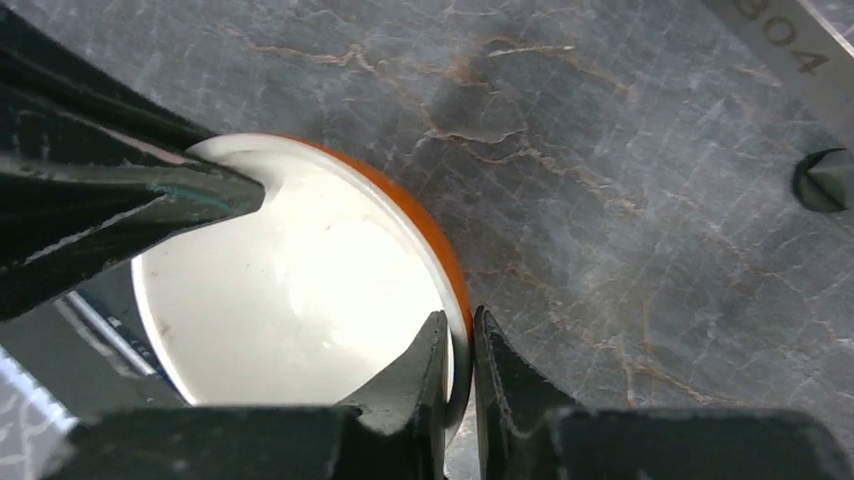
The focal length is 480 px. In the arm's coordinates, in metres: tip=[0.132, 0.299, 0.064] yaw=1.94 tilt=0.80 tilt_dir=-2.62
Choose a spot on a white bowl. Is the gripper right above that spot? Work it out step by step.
White bowl: at (288, 294)
Where the gripper would land: (462, 321)
Gap right in the image ~ -0.070 m
Gap up in the image ~ 0.004 m
Image right, in the arm's axes = (cos(yaw), sin(yaw)) = (cos(1.94), sin(1.94)) = (-0.361, 0.933)
Image up, in the arm's axes = (-sin(yaw), cos(yaw)) = (-0.933, -0.361)
Move = gap right * image right + gap up * image up = -0.070 * (-0.361, 0.933) + 0.004 * (-0.933, -0.361) = (0.022, -0.067) m
Target = tip + move = (0.132, 0.299) + (0.022, -0.067) = (0.154, 0.232) m
Length of the move = sqrt(0.022**2 + (-0.067)**2) = 0.071 m
Lined up (within 0.02 m)? 0.071 >= 0.02, so no
